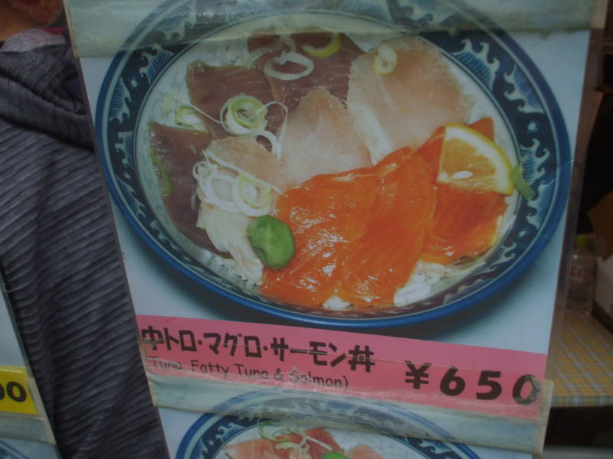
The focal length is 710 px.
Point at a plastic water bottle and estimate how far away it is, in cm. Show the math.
Location: (581, 278)
Endpoints: (579, 315), (584, 234)
Apparent span = sqrt((584 - 579)^2 + (315 - 234)^2) = 81 px
Real span ≈ 20.5 cm
Depth = focal length * real span / apparent span = 710 * 20.5 / 81 = 179.7 cm
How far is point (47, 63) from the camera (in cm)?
149.9
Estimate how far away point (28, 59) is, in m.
1.492
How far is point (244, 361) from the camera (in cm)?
141.1
